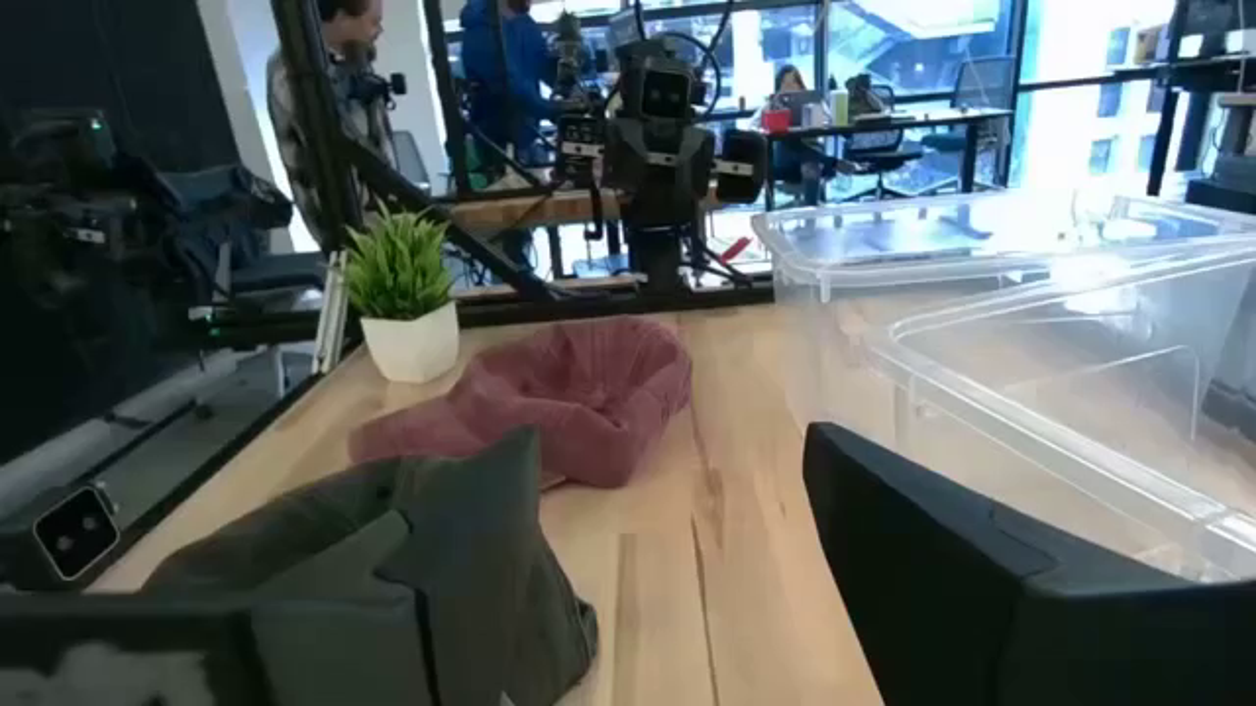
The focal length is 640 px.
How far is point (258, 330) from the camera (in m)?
0.788
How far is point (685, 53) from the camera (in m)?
0.596
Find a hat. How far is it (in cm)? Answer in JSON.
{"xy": [585, 381], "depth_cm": 53.7}
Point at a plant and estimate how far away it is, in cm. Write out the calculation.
Position in the image: (399, 281)
Edge pixels: (399, 214), (399, 318)
Span in the image = 318 − 214 = 104 px
True span ≈ 9.6 cm
Distance = focal length × true span / span in the image = 640 × 9.6 / 104 = 59.1 cm
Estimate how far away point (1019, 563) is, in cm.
6.1
